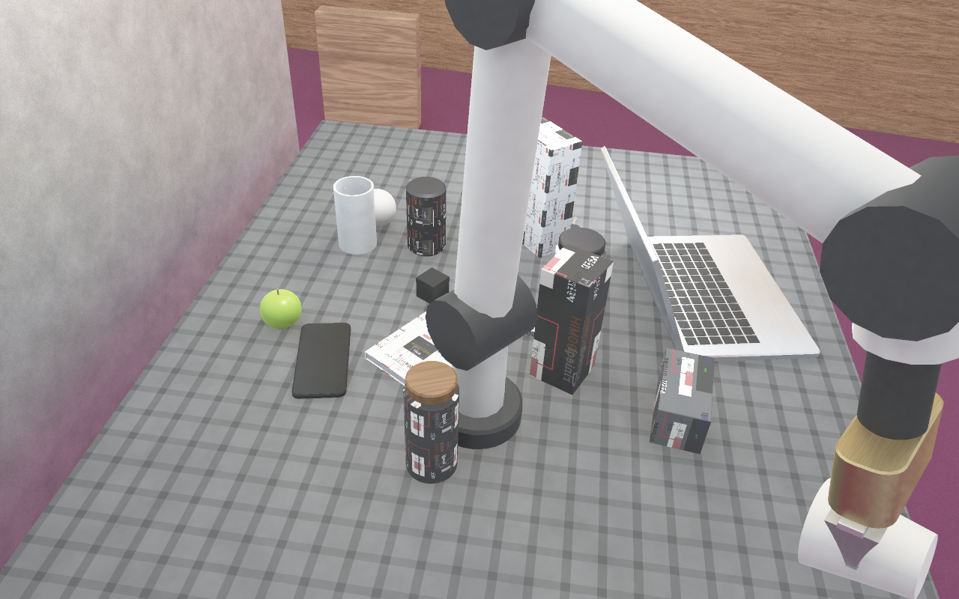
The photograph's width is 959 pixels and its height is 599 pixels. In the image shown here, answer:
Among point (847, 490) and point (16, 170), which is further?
point (16, 170)

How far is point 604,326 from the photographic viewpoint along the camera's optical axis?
3.775ft

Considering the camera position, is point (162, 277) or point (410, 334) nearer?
point (410, 334)

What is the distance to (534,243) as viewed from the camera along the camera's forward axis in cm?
128.3

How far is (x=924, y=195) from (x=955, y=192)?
21mm

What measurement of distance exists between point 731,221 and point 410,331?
677 mm

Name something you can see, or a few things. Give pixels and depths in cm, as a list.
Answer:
- jar (431,421): 83.2 cm
- cup (882,564): 57.7 cm

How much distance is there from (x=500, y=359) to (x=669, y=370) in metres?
0.24

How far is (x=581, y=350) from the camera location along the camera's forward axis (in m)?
0.99

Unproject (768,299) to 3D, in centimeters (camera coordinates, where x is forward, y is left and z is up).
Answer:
(120.1, -46.4, 0.1)

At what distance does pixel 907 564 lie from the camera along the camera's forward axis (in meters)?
0.57

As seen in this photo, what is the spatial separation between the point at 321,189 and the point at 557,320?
659mm

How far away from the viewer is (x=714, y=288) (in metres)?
1.22

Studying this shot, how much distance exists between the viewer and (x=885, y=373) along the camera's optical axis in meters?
0.52

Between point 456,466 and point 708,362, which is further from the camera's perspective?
point 708,362

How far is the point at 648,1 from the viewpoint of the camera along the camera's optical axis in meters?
3.18

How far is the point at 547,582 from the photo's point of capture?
2.662 ft

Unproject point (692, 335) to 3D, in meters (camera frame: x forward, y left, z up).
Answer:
(1.123, -0.320, -0.053)
